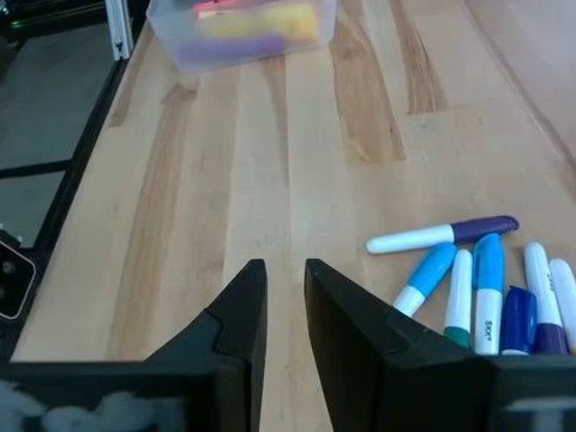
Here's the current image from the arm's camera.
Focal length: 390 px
Tell me the distance between the camera and the spot at pixel (250, 113).
roughly 35.4 cm
What distance is the spot at pixel (133, 307) from the camera at?
roughly 25.0 cm
Ranking the spot at pixel (564, 189) and the spot at pixel (16, 144) by distance from the camera, which comes out farther?
the spot at pixel (16, 144)
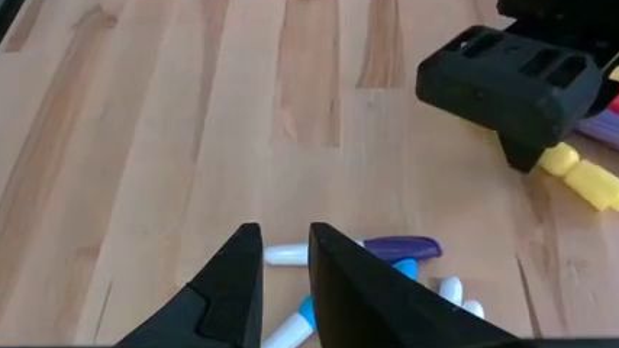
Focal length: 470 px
Tell me the distance between the camera and the spot at pixel (535, 167).
roughly 28.1 cm
What distance is the spot at pixel (399, 179) from the camera at?
roughly 27.8 cm
Ranking the spot at pixel (596, 274) and the spot at pixel (154, 331) by distance from the camera, which comes out farther?
the spot at pixel (596, 274)
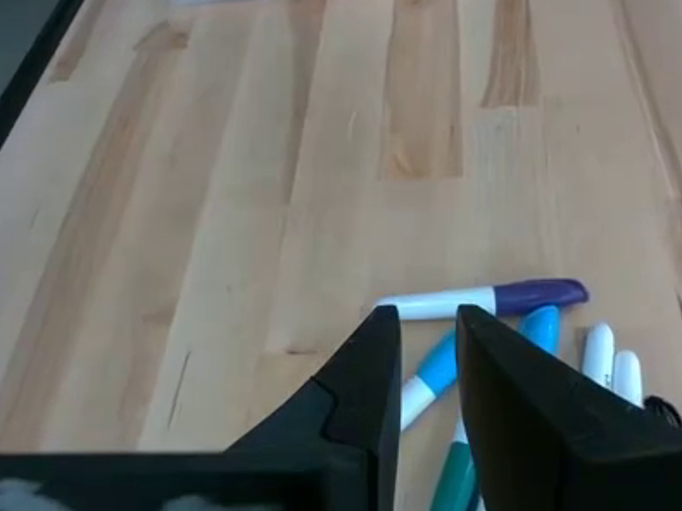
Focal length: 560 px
Tell me the distance between the camera and the spot at pixel (517, 107).
roughly 29.4 cm
What distance is the spot at pixel (505, 487) from the camera at?
roughly 7.9 cm
Ranking the spot at pixel (637, 71) and the spot at pixel (544, 427) by distance from the camera, which comes out farther?
the spot at pixel (637, 71)
